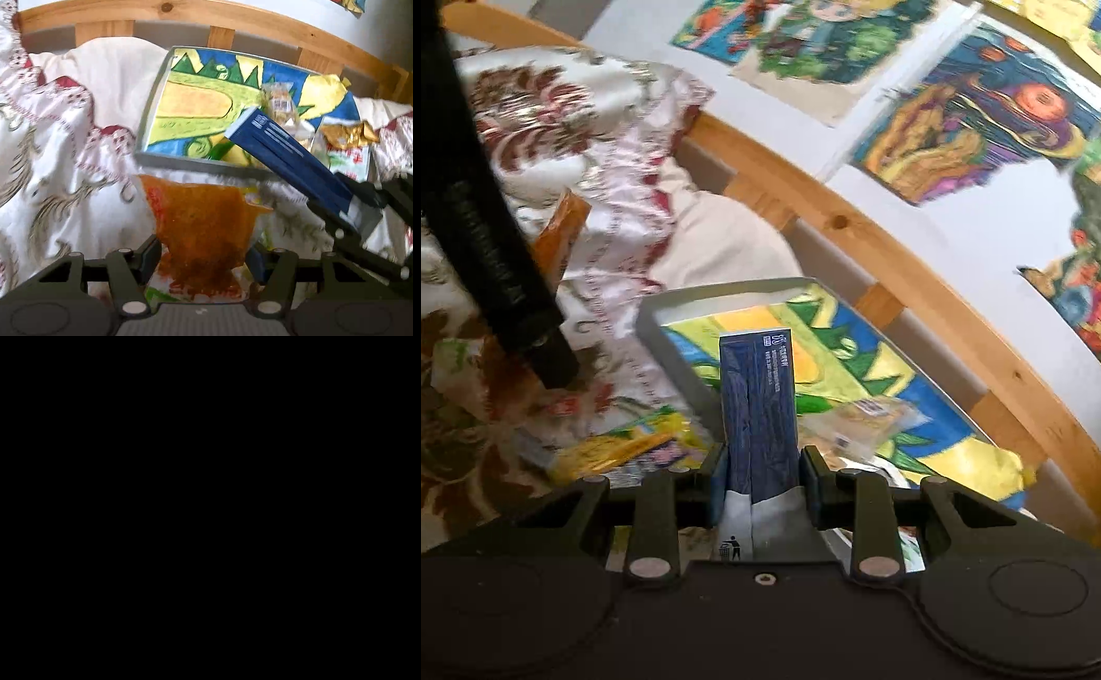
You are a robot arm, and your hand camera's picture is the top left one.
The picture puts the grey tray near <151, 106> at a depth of thirty-two centimetres.
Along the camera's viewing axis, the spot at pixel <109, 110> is thirty-two centimetres out.
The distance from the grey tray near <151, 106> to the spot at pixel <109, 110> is seven centimetres.
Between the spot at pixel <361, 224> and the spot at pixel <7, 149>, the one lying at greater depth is the spot at pixel <7, 149>.
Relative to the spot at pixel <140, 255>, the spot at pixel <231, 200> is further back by three centimetres.
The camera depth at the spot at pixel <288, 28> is thirty-six centimetres.
